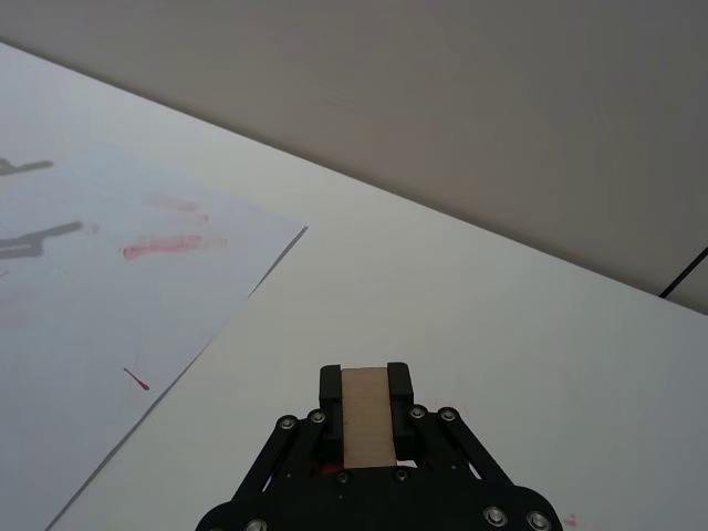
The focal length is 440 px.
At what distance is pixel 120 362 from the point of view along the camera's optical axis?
9.72 inches

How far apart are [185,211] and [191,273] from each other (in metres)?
0.067

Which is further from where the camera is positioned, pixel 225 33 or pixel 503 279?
pixel 225 33

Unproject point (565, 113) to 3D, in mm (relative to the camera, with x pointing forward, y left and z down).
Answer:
(303, -149, -107)

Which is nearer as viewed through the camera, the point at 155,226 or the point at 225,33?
the point at 155,226

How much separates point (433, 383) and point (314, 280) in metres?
0.110

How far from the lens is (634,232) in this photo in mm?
338

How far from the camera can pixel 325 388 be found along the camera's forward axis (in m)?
0.157

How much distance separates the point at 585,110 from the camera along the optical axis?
29.6 centimetres

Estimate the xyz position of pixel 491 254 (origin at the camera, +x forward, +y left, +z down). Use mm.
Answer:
(362, -116, -9)

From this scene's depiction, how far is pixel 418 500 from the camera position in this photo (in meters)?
0.101

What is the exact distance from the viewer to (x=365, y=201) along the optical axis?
385mm

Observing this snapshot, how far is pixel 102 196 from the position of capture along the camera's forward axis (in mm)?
339

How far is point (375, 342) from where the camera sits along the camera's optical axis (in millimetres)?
287

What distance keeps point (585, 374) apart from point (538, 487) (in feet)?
0.315

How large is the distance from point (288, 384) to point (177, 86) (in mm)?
336

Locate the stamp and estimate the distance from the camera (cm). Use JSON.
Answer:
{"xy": [367, 415], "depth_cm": 15.0}

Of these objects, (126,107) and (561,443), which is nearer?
(561,443)
